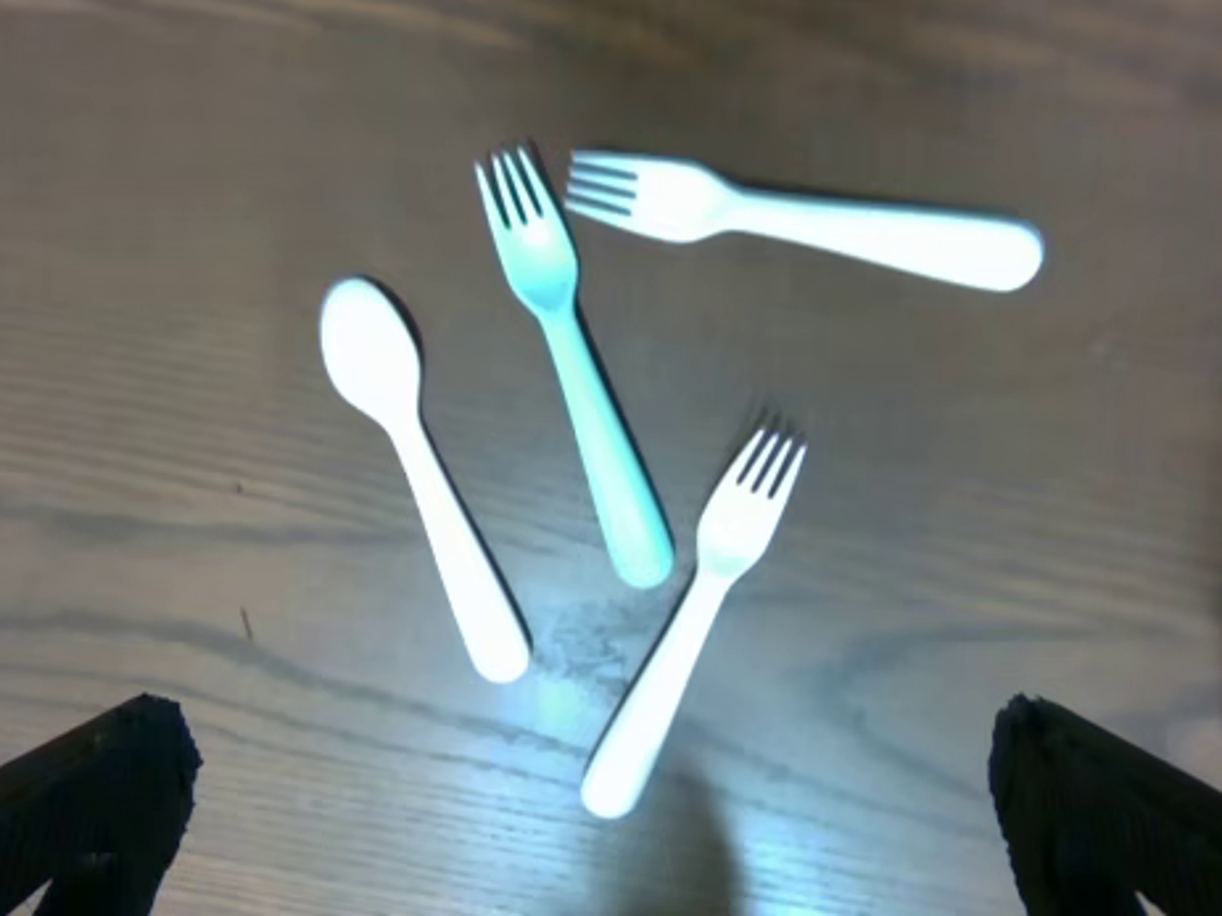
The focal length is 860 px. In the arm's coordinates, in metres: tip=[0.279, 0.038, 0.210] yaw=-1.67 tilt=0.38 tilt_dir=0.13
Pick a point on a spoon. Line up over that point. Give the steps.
Spoon: pixel (373, 360)
Going straight down, the gripper lands at: (633, 482)
Offset right in the picture: about -0.096 m
Offset up in the picture: about 0.043 m
Picture right, in the arm's axes = (cos(yaw), sin(yaw)) = (cos(-1.67), sin(-1.67)) = (-0.099, -0.995)
Picture up, in the arm's axes = (-sin(yaw), cos(yaw)) = (0.995, -0.099)
Move = offset right * picture right + offset up * picture up = -0.096 * (-0.099, -0.995) + 0.043 * (0.995, -0.099) = (0.052, 0.091) m
New position = tip + move = (0.279, 0.038) + (0.052, 0.091) = (0.331, 0.129) m
Length of the move = sqrt(0.052^2 + 0.091^2) = 0.105 m
Lined up before moving (within 0.02 m)? 0.105 >= 0.02, so no
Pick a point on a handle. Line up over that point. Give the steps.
Handle: pixel (632, 518)
Going straight down, the gripper lands at: (633, 482)
Offset right in the picture: about -0.001 m
Offset up in the picture: about -0.013 m
Picture right, in the arm's axes = (cos(yaw), sin(yaw)) = (cos(-1.67), sin(-1.67)) = (-0.099, -0.995)
Picture up, in the arm's axes = (-sin(yaw), cos(yaw)) = (0.995, -0.099)
Move = offset right * picture right + offset up * picture up = -0.001 * (-0.099, -0.995) + (-0.013) * (0.995, -0.099) = (-0.013, 0.002) m
New position = tip + move = (0.279, 0.038) + (-0.013, 0.002) = (0.266, 0.040) m
Length of the move = sqrt((-0.013)^2 + 0.002^2) = 0.013 m
Lined up before moving (within 0.02 m)? 0.013 < 0.02, so yes
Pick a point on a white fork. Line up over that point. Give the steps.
White fork: pixel (661, 199)
Going straight down, the gripper lands at: (633, 482)
Offset right in the picture: about 0.008 m
Offset up in the picture: about 0.099 m
Picture right, in the arm's axes = (cos(yaw), sin(yaw)) = (cos(-1.67), sin(-1.67)) = (-0.099, -0.995)
Picture up, in the arm's axes = (-sin(yaw), cos(yaw)) = (0.995, -0.099)
Move = offset right * picture right + offset up * picture up = 0.008 * (-0.099, -0.995) + 0.099 * (0.995, -0.099) = (0.098, -0.018) m
New position = tip + move = (0.279, 0.038) + (0.098, -0.018) = (0.377, 0.020) m
Length of the move = sqrt(0.098^2 + (-0.018)^2) = 0.100 m
Lined up before moving (within 0.02 m)? 0.100 >= 0.02, so no
